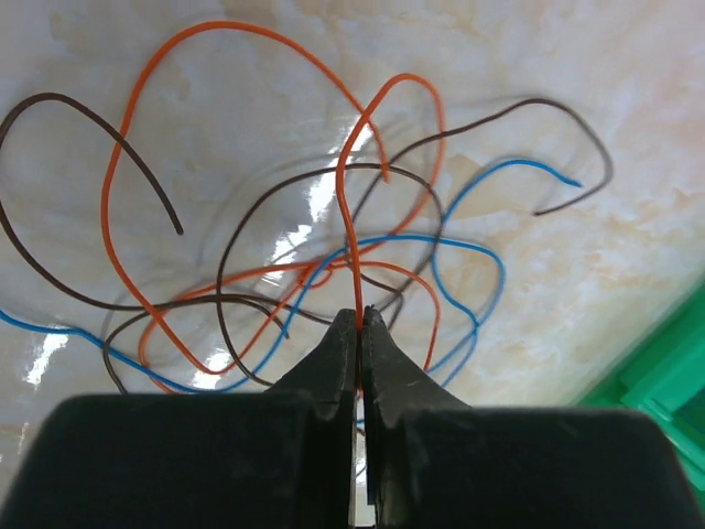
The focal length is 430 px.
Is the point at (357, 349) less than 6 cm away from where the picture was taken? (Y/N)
N

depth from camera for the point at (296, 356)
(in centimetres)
20.2

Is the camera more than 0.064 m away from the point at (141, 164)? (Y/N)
Y

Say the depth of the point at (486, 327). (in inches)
9.5

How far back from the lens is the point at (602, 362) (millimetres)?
314

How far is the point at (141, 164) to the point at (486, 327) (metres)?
0.190

